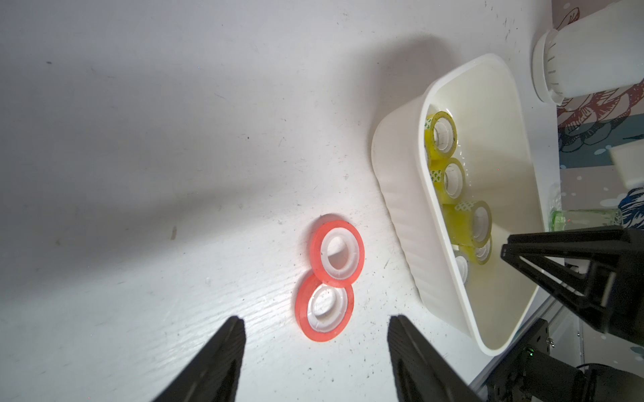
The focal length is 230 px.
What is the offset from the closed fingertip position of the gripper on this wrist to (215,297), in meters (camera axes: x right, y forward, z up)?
(-0.070, 0.058, -0.014)

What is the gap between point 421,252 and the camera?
201 millimetres

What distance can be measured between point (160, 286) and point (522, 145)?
1.103ft

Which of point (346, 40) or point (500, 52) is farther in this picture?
point (500, 52)

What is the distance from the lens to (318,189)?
19.0 cm

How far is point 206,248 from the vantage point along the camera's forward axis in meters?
0.15

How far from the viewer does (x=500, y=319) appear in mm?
221

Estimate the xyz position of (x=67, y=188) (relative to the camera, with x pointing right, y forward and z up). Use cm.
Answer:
(-13.2, 11.8, 0.4)

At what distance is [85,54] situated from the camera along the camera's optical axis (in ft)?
0.40

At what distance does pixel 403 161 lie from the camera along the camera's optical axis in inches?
6.73

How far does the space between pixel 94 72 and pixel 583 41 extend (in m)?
0.58

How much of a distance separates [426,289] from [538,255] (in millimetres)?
105

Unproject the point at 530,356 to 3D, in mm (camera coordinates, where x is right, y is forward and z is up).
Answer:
(340, 361, -240)

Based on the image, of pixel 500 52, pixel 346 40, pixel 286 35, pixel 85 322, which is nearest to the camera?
pixel 85 322

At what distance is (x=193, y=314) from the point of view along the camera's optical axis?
147 mm

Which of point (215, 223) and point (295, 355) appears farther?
point (295, 355)

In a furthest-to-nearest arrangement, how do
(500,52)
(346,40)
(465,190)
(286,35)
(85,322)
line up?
(500,52)
(465,190)
(346,40)
(286,35)
(85,322)

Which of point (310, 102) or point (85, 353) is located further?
point (310, 102)

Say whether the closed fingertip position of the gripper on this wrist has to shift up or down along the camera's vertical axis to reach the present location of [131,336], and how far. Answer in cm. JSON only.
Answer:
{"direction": "down", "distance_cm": 2.6}

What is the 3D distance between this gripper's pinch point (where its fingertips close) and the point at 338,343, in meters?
0.13

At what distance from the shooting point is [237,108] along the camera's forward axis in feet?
0.52

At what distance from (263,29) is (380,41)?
119mm

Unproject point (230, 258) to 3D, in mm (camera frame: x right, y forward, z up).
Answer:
(-61, 157, -40)

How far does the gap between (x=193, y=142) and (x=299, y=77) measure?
9.3 cm

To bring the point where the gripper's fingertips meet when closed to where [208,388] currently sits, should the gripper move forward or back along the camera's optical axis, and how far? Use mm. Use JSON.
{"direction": "back", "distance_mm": 29}

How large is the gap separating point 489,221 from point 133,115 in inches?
12.74

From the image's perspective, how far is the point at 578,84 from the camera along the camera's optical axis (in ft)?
1.18
